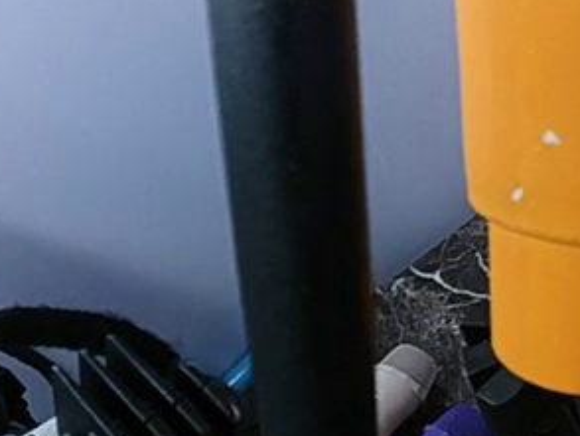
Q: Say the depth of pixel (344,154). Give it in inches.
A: 2.0 inches.
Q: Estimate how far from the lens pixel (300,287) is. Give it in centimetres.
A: 5.2 centimetres.
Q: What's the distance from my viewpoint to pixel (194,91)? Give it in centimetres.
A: 60.3 centimetres.
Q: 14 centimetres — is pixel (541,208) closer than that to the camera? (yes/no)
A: Yes.
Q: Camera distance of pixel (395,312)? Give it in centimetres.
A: 63.1 centimetres.
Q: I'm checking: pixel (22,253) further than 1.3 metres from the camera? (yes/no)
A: No.
